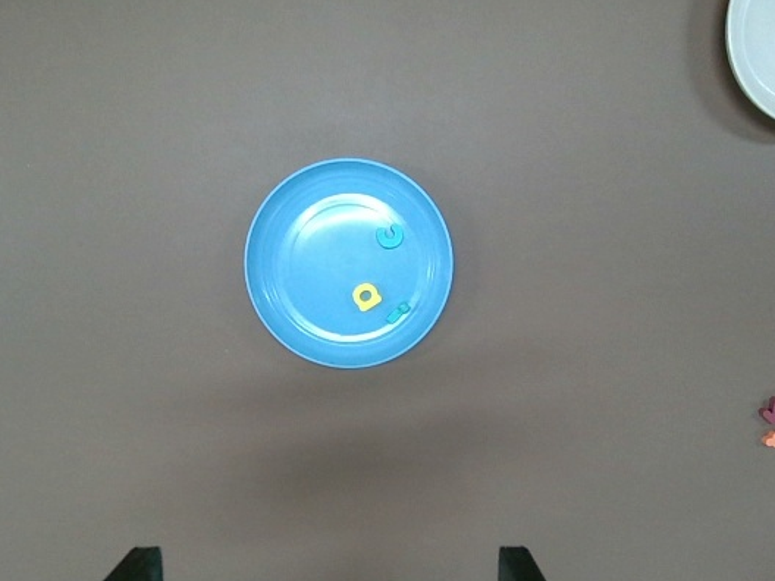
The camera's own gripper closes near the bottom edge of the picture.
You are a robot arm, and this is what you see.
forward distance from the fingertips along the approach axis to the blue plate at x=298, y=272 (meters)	0.403
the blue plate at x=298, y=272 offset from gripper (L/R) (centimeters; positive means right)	-5.9
